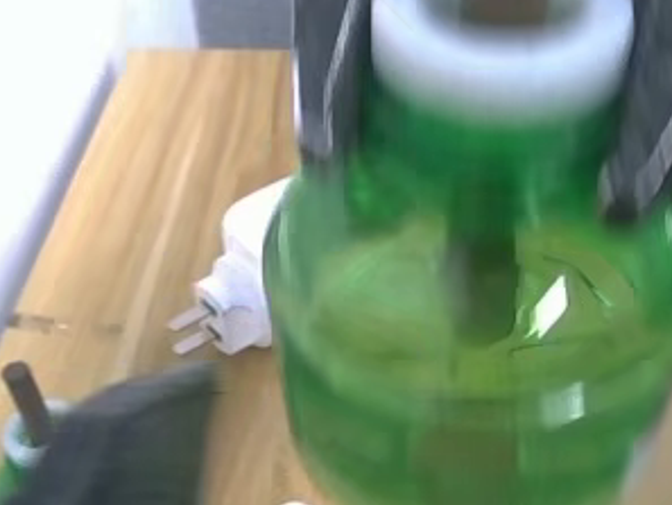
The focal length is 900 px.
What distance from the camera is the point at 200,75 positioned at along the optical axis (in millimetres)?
489

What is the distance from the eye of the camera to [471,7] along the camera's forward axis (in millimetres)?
76

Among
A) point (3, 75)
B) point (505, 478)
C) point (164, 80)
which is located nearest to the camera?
point (505, 478)

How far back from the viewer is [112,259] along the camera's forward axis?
0.370 meters

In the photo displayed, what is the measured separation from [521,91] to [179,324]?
275 mm

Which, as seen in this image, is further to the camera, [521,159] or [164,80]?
[164,80]

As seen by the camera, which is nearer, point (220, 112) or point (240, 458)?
point (240, 458)

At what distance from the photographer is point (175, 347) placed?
1.064ft

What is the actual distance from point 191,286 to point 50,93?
13.2 centimetres

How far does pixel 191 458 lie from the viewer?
0.290 feet

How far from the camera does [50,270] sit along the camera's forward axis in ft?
1.205

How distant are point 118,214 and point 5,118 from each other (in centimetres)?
5.7

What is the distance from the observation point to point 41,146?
0.411 m

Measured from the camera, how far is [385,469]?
0.303 feet

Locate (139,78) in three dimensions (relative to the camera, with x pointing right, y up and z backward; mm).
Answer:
(-103, 91, -490)

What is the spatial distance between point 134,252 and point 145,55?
176 mm

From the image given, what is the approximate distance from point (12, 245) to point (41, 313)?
0.043 meters

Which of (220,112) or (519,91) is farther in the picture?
(220,112)

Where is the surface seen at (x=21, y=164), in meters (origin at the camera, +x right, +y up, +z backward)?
(-0.130, 0.036, -0.388)

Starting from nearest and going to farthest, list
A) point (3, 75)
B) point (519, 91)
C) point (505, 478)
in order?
1. point (519, 91)
2. point (505, 478)
3. point (3, 75)

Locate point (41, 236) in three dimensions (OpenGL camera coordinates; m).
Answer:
(-0.128, 0.007, -0.405)

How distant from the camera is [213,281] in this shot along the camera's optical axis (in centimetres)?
31.4
